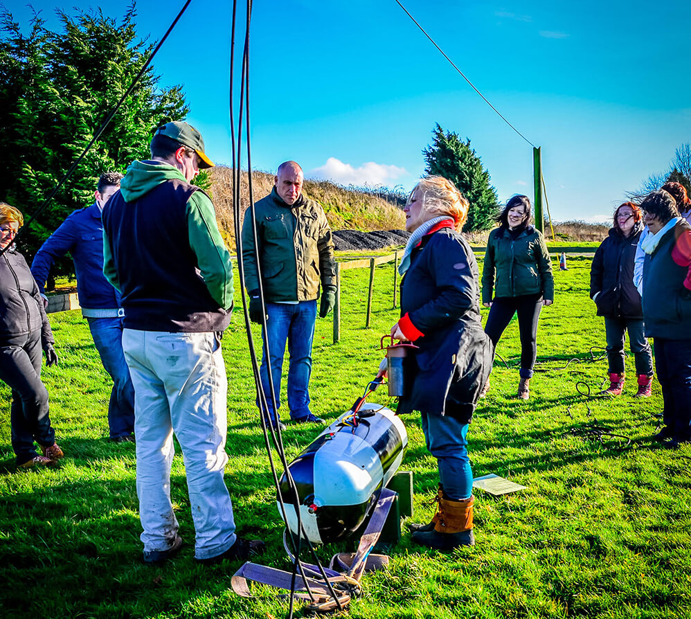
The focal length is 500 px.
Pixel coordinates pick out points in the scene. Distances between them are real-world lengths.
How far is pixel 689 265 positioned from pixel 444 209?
2645 mm

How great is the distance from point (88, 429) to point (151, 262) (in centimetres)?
325

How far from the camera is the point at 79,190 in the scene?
34.7 feet

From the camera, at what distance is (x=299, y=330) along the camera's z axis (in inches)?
204

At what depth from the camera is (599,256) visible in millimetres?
6234

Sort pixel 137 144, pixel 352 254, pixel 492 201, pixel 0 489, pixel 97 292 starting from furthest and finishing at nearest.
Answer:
pixel 492 201 → pixel 352 254 → pixel 137 144 → pixel 97 292 → pixel 0 489

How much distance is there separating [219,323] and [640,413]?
4.78 meters

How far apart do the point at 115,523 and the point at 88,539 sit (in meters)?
0.23

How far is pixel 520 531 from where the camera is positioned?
10.5 ft

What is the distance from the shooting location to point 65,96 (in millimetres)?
11117

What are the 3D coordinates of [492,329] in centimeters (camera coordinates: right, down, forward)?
(173, 24, 584)

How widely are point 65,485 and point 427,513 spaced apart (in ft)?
9.11

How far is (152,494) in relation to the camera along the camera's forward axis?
2.83 metres

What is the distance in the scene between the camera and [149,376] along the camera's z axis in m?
2.79

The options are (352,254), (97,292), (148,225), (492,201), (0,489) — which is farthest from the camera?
(492,201)

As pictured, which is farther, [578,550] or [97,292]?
[97,292]

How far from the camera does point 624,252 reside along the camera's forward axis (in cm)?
593

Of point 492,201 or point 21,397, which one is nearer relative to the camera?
point 21,397

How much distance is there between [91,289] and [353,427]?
2.96 meters

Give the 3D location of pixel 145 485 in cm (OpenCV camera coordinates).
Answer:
(-114, 100, 283)

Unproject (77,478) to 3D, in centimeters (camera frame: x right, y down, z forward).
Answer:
(-213, 135, 396)

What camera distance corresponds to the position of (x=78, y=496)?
3.70m

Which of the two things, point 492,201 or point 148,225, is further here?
point 492,201
